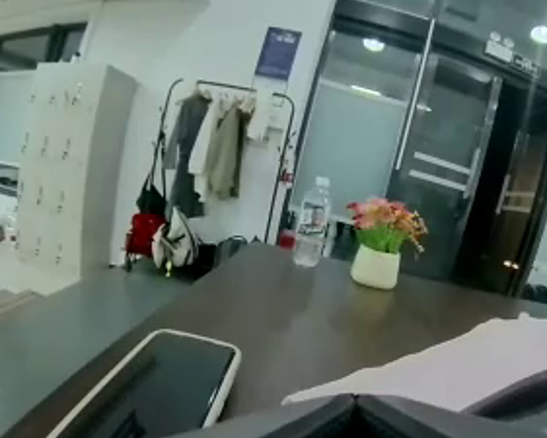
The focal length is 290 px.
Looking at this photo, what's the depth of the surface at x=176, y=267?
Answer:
2.40m
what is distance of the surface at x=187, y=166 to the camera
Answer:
2.21m
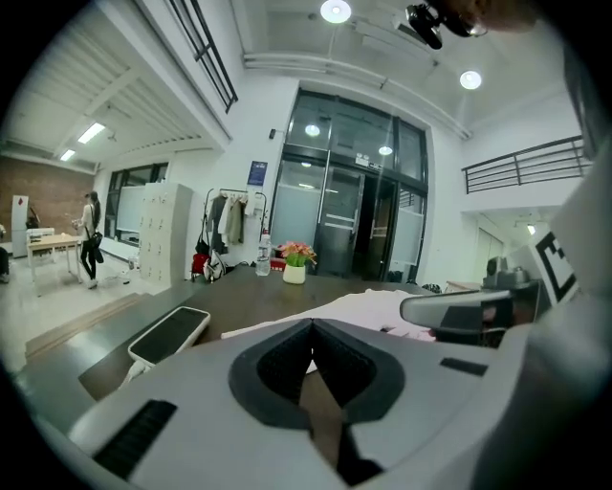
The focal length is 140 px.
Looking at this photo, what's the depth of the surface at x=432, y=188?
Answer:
2.67m
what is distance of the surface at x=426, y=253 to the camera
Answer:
2.77m
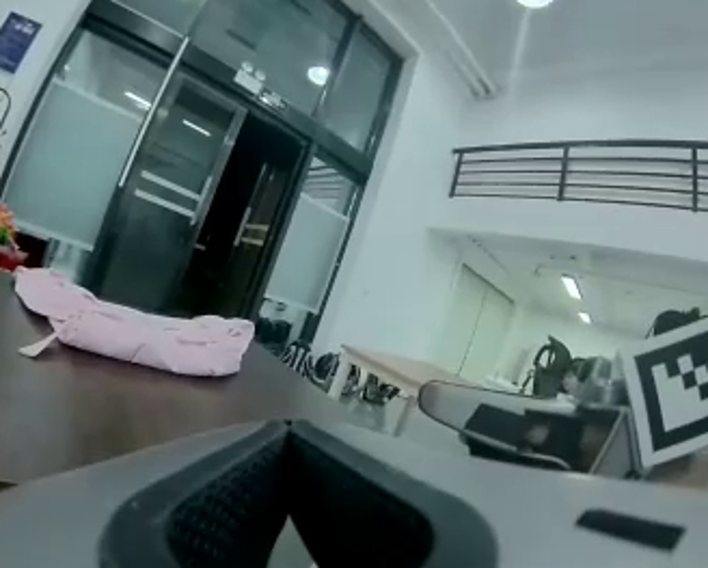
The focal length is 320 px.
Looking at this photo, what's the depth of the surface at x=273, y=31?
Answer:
2.88m
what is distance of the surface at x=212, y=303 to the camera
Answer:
3.50m
